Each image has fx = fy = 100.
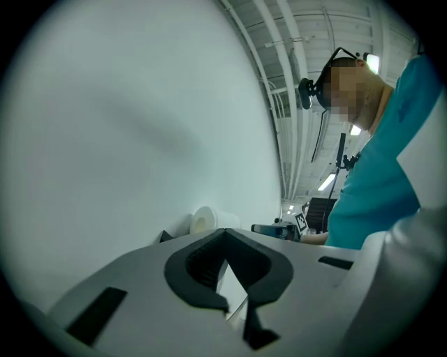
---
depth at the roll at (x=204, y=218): 22 centimetres.
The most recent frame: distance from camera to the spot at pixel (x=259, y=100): 84 centimetres.
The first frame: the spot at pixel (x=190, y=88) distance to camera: 23 centimetres.
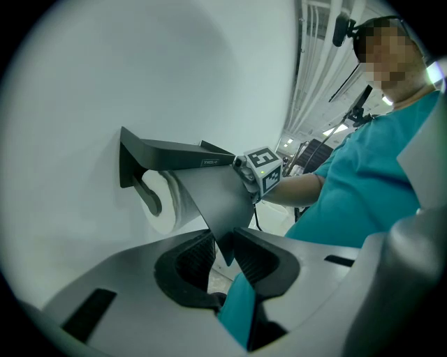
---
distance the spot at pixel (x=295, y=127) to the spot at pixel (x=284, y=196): 404 centimetres.
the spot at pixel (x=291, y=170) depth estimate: 410 centimetres.
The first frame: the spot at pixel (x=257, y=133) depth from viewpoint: 75 centimetres.
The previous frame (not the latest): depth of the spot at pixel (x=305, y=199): 384 centimetres.
